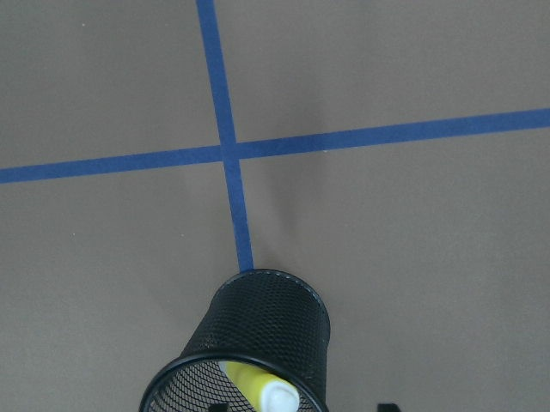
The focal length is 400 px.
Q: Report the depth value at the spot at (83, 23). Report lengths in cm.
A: 23.7 centimetres
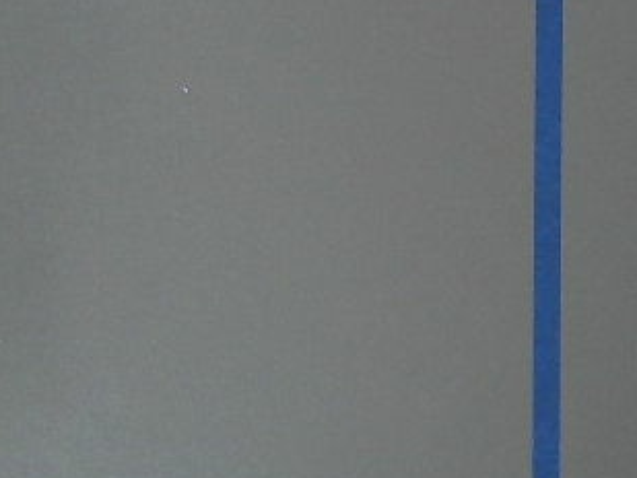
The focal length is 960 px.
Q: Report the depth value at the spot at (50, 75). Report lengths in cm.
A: 38.7 centimetres
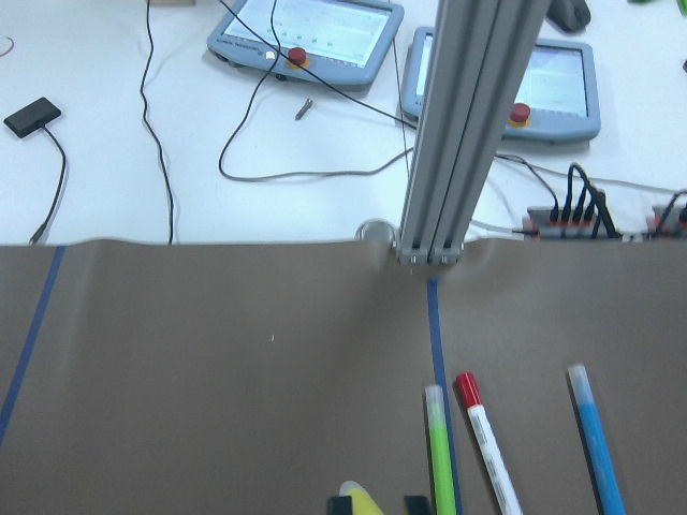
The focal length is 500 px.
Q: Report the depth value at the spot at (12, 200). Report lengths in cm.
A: 71.5 centimetres
